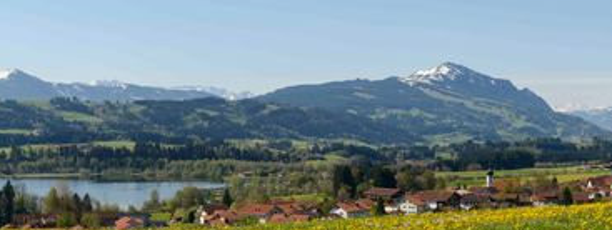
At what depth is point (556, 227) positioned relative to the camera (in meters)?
20.7

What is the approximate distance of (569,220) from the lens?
22.4 meters

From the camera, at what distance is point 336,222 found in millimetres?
31044

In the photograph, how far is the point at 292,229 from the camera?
28.0 meters

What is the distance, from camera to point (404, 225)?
25512mm

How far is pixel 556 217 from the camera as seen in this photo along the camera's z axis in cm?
2393

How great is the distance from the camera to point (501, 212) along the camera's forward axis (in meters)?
31.7

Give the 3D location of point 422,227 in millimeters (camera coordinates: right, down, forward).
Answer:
(3644, 3513, 23283)

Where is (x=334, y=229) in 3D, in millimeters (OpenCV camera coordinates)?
(1021, 4098, 26903)

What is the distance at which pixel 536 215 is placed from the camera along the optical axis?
25773mm

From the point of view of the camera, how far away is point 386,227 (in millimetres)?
25495

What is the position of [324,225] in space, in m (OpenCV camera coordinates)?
(0.71, 4.28, 28.99)
